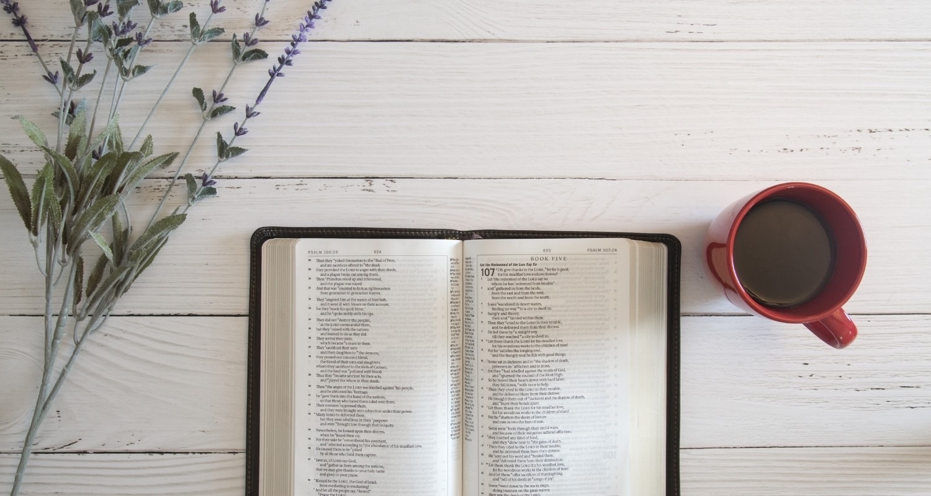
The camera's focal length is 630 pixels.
What distance is the black coffee from the camera at?
Answer:
406 millimetres.
How far is the red coffee mug near (837, 279) away from the green leaf near (41, 196)?
Answer:
496 millimetres.
For this image, determine the depth of the bible page near (378, 367).
Answer:
423 millimetres.
Please report the distance between the lens and the red coffee mug.
Answer:
399 millimetres.
Please estimate how far the mug rim near (781, 312) lies from the black coffee near (783, 253).
Answer:
42 millimetres.
